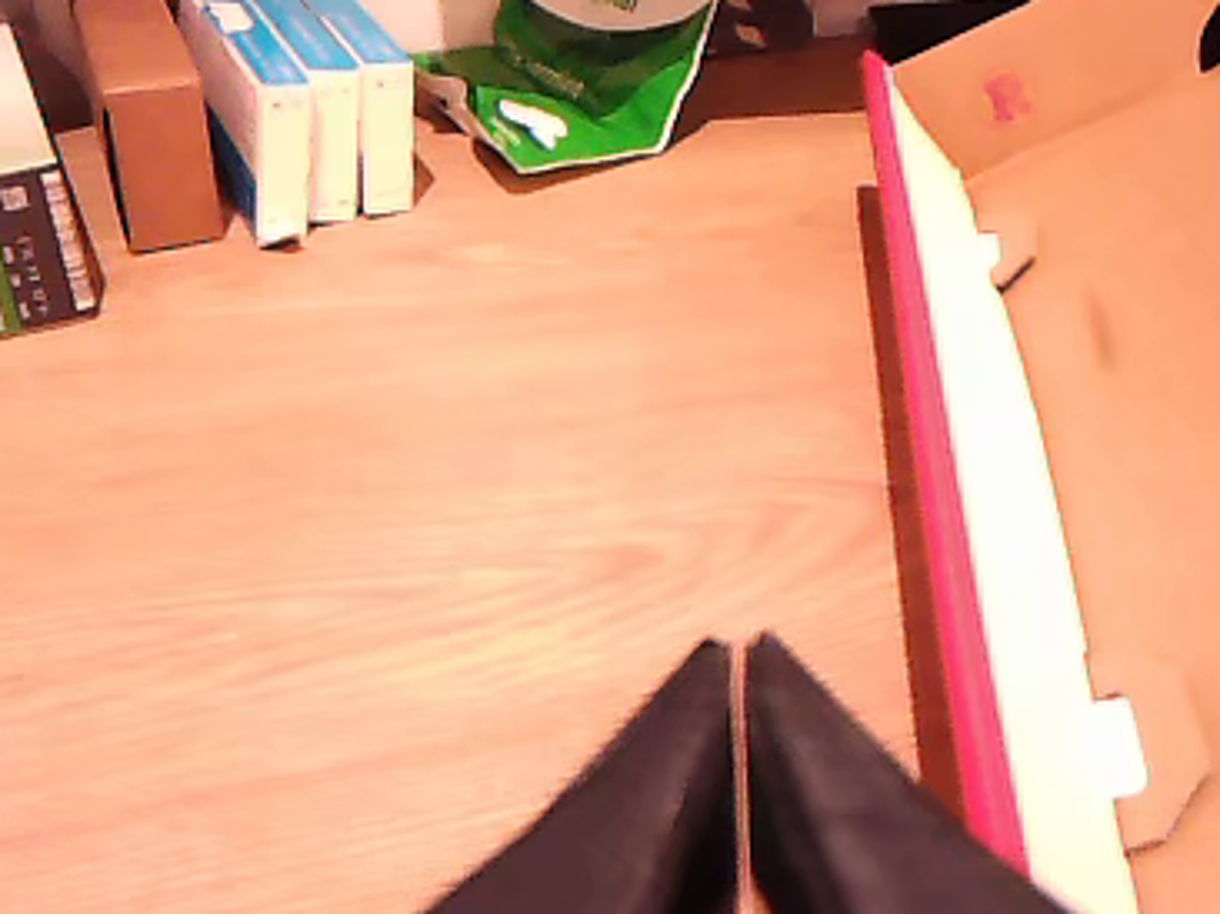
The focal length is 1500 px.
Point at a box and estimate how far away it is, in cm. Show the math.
Location: (141, 85)
Opposite edges: (95, 111), (198, 84)
Apparent size = sqrt((198 - 95)^2 + (111 - 84)^2) = 106 px
True size ≈ 3.1 cm
Depth = focal length * true size / apparent size = 1500 * 3.1 / 106 = 43.9 cm
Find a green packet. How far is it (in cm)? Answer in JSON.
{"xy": [585, 68], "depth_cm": 56.6}
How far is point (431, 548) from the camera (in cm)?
34.8
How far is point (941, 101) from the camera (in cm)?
47.7
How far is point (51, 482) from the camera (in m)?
0.374
